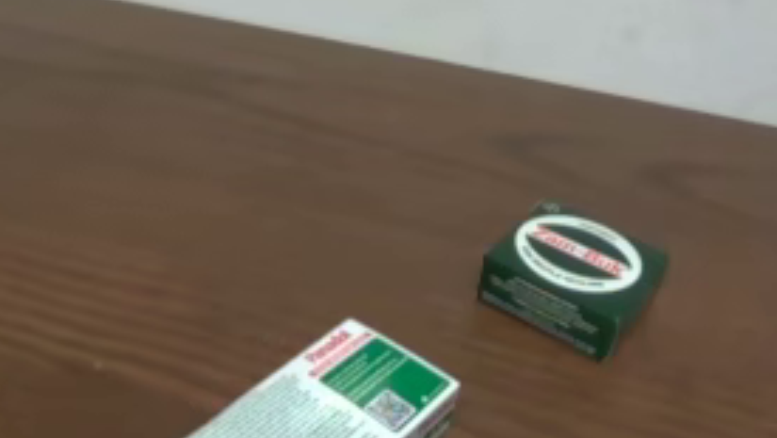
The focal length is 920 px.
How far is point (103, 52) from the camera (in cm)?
57.8
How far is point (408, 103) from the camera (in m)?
0.566
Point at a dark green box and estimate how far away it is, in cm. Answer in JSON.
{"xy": [572, 278], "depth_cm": 38.3}
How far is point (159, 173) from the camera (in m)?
0.465
